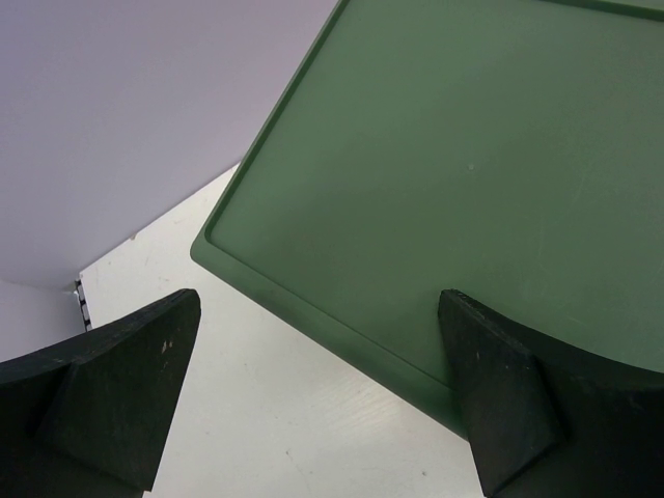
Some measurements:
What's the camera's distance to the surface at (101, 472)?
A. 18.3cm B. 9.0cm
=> B
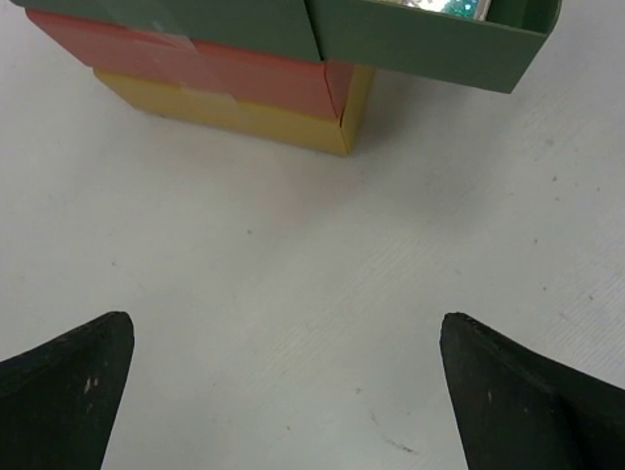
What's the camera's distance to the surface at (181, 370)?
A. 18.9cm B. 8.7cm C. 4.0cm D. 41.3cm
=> D
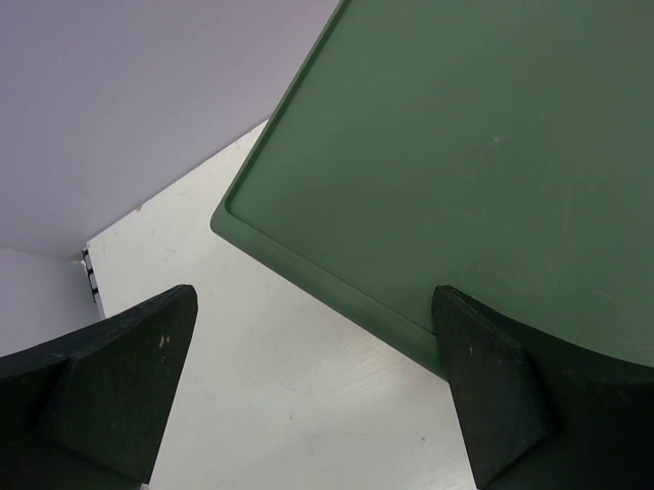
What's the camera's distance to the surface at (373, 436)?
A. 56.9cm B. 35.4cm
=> B
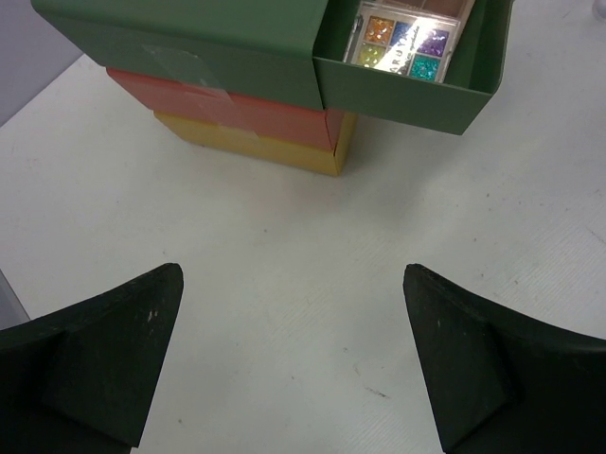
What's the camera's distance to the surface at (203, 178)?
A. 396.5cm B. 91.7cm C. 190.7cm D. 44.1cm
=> D
